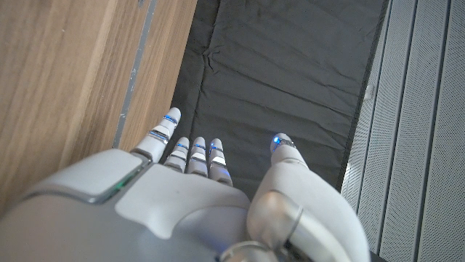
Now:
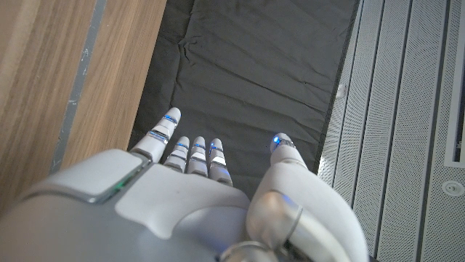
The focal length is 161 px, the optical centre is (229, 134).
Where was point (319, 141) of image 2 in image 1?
[345, 147]
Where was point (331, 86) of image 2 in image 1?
[358, 88]
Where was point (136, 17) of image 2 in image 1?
[170, 35]
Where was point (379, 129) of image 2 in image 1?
[415, 132]
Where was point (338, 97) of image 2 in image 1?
[365, 99]
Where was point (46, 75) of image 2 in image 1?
[107, 94]
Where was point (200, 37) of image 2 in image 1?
[223, 46]
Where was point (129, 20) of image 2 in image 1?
[165, 38]
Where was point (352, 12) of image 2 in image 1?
[380, 9]
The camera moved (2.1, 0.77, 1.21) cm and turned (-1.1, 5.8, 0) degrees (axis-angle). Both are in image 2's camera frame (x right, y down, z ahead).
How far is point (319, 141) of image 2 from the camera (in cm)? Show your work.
In image 1: (345, 147)
Lens distortion: small
Corrected for the turn = (345, 147) rotated by (1.1, -5.8, 0) degrees = (322, 143)
Shift in x = 322 - 319 = 3 px, too small to triangulate
Depth ≈ 82.3 cm
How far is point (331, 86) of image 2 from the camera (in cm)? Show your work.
In image 1: (358, 88)
Lens distortion: small
Corrected for the turn = (358, 88) rotated by (1.1, -5.8, 0) degrees = (334, 88)
Shift in x = 334 - 331 = 3 px, too small to triangulate
Depth ≈ 82.2 cm
